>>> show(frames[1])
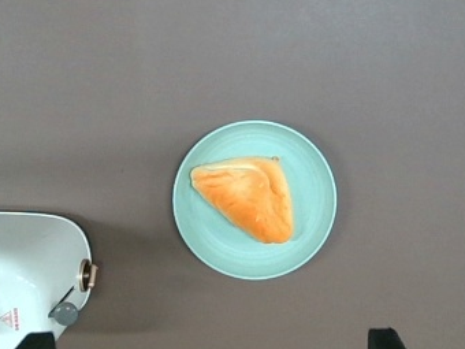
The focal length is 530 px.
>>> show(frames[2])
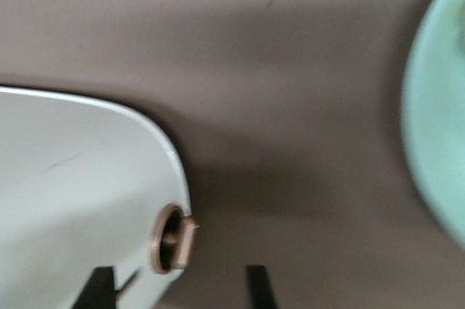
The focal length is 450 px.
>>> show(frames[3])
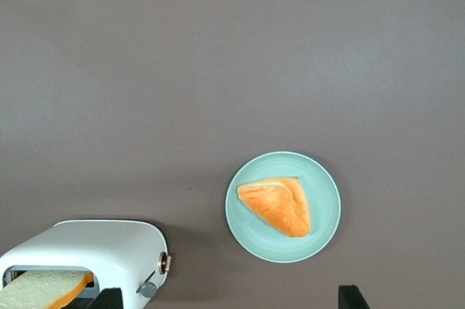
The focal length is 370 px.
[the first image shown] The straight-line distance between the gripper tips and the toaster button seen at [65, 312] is 437 millimetres.
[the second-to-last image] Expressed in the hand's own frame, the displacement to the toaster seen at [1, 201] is 71 millimetres to the left, 24 millimetres up and 18 millimetres forward.
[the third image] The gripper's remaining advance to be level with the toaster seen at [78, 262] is 347 millimetres.
